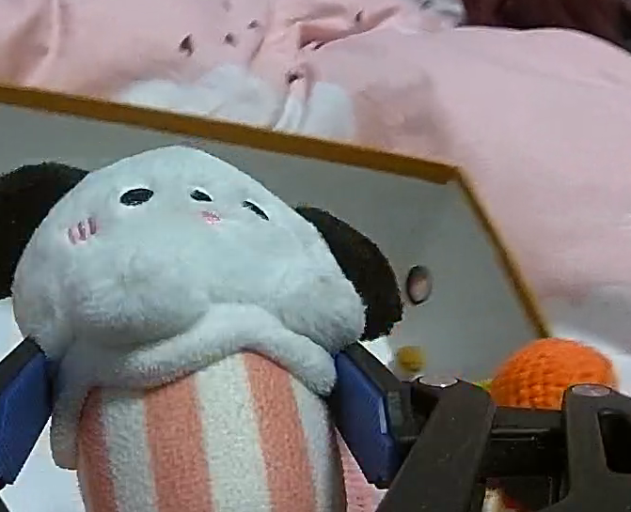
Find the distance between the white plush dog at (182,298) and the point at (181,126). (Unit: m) approximately 0.210 meters
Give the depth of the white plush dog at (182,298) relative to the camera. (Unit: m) approximately 0.127 meters
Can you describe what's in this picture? A gripper with blue pads is around a white, dark-eared plush toy with a pink-and-white striped body, with a bright orange knitted item to the right and pink fabric behind.
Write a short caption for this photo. A white plush toy with dark ears and a striped body sits between the jaws of a gripper.
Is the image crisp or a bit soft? A bit soft and grainy
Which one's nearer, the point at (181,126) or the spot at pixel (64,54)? the point at (181,126)
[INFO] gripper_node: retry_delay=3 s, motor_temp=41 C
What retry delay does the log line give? 3 s
